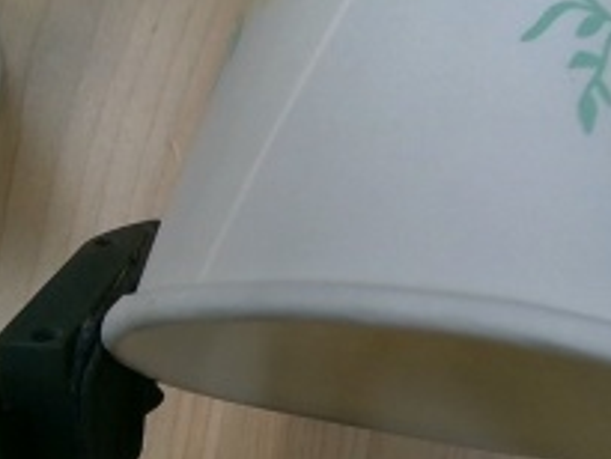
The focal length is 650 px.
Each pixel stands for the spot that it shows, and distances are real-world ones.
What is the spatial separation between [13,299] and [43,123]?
0.167 ft

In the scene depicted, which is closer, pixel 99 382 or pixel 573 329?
pixel 573 329

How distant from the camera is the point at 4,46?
0.623 feet

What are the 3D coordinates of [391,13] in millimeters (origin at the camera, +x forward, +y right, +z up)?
(61, 8, 20)

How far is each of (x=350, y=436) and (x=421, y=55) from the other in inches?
5.29

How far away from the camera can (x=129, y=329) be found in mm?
66

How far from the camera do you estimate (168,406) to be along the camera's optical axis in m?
0.168

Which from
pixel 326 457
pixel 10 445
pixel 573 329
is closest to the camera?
pixel 573 329

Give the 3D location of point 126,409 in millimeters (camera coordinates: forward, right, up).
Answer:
(84, -23, -24)

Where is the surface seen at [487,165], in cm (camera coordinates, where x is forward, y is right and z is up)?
(5.3, 1.5, 0.5)

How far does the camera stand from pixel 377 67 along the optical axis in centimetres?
5.9

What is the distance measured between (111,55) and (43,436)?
147mm

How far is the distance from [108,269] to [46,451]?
0.082 feet

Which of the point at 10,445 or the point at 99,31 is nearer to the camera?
the point at 10,445

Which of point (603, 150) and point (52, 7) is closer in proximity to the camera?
point (603, 150)

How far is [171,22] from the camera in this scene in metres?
0.200

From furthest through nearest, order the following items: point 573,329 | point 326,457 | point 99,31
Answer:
point 99,31 → point 326,457 → point 573,329

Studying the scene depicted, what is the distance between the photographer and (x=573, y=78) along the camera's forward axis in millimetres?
58

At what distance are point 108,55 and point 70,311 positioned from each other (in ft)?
0.451

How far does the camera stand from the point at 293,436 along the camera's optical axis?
17.0 centimetres

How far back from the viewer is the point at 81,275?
0.084 m

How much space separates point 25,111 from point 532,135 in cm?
16.6

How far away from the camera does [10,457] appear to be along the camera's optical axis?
69mm
